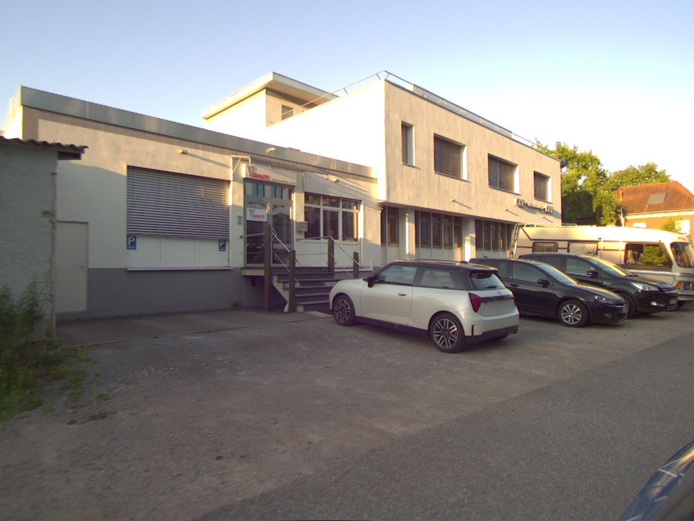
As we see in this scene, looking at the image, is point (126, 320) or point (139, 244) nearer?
point (126, 320)

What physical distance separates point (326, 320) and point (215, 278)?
4316mm

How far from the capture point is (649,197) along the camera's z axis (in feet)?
140

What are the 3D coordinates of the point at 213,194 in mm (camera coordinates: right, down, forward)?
(-3891, -1850, 12276)

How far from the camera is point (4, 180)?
5950 mm

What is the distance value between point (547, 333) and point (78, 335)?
8.84 m

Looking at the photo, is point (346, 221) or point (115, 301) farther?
point (346, 221)

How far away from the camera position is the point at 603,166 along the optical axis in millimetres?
41867

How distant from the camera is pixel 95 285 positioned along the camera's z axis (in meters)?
9.95

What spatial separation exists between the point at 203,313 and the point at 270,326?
2951 millimetres

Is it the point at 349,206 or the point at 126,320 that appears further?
the point at 349,206

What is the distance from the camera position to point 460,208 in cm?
2124

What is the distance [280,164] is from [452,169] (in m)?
10.9

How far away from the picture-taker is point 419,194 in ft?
61.7

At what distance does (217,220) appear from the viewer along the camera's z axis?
12.4 metres

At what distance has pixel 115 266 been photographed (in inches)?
404

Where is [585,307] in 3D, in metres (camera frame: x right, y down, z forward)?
(5.39, 1.01, 10.04)

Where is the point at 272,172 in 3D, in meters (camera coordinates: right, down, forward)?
(-2.39, -2.71, 13.59)

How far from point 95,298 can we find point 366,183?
10444 millimetres

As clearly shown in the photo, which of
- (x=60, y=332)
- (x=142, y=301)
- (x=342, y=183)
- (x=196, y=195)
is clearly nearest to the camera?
(x=60, y=332)

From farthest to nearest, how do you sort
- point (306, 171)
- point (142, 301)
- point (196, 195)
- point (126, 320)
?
point (306, 171), point (196, 195), point (142, 301), point (126, 320)

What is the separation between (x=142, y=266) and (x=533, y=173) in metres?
24.5

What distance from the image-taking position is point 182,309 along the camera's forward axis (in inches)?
452
